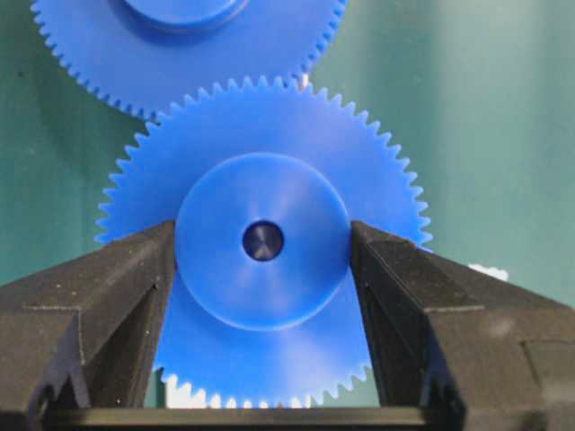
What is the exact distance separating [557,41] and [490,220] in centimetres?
8.8

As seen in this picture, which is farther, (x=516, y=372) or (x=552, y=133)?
(x=552, y=133)

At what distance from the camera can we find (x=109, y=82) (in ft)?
0.64

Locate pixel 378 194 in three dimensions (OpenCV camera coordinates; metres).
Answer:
(0.030, -0.005, 0.171)

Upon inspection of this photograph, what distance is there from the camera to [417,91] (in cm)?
26.0

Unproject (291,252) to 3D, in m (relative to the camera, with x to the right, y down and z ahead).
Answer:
(0.004, 0.011, 0.158)

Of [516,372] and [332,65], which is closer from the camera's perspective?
[516,372]

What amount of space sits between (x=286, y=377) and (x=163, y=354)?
38 mm

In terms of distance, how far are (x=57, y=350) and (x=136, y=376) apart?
4.5 centimetres

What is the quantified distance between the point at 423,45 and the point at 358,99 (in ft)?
0.13

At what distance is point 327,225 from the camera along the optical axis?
6.23 inches

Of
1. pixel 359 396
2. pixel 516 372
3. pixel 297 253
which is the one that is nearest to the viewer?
pixel 516 372

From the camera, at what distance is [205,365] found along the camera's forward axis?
173mm

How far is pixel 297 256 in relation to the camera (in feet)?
0.52

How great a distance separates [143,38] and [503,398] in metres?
0.17

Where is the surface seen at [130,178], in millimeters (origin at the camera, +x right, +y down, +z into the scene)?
(-44, -10, 172)

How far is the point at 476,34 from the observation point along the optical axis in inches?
10.24

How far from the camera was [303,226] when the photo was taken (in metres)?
0.16

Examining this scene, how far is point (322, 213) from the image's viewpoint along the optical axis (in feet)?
0.52

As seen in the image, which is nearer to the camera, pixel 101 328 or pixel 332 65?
pixel 101 328

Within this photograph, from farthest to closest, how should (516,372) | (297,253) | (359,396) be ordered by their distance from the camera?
(359,396) → (297,253) → (516,372)

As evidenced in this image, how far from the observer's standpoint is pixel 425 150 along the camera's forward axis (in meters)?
0.26

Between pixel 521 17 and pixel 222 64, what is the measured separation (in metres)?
0.15
